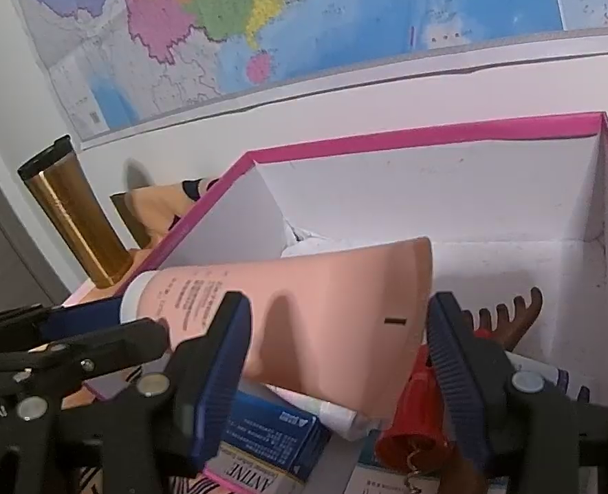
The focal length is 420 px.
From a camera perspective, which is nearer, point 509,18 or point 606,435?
point 606,435

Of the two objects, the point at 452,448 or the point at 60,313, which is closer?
the point at 452,448

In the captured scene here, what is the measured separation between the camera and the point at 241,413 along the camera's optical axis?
25.5 centimetres

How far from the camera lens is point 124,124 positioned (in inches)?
22.76

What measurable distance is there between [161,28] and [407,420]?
45.0 centimetres

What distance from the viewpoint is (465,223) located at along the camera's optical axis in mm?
307

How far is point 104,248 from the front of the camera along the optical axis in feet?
1.712

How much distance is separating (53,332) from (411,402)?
0.191m

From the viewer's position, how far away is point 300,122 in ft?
1.322

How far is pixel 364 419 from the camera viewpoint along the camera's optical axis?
22.2 cm

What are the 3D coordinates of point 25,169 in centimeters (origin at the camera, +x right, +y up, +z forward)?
(-35.0, 8.5, 44.2)

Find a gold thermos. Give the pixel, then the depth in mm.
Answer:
[74,212], 482 mm

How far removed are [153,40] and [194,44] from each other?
0.247 ft

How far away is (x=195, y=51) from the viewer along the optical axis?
40.9 cm

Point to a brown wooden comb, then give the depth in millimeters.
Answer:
[518,323], 216 millimeters

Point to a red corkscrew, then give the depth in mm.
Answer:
(417, 417), 182 mm

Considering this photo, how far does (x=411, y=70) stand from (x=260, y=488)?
310mm

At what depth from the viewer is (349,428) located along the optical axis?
0.720 feet

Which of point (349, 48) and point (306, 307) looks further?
point (349, 48)

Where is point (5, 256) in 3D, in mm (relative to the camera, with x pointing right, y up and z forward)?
(-1027, -67, 1199)
